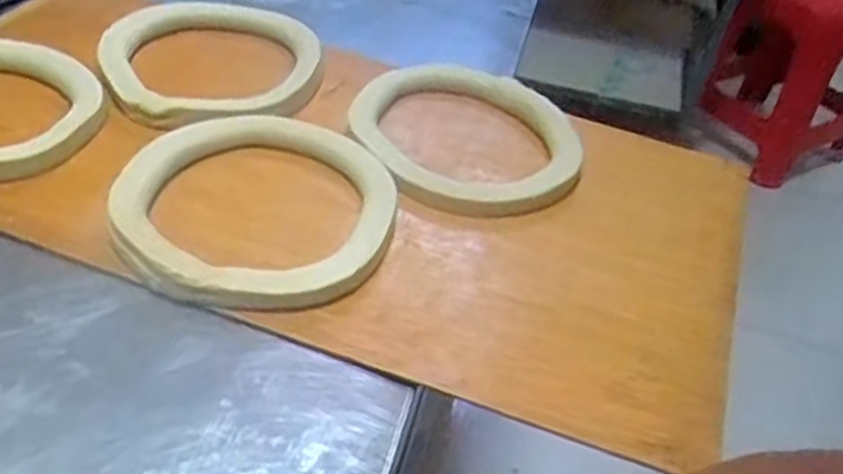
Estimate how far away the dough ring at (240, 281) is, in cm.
66.0
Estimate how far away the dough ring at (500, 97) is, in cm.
76.0
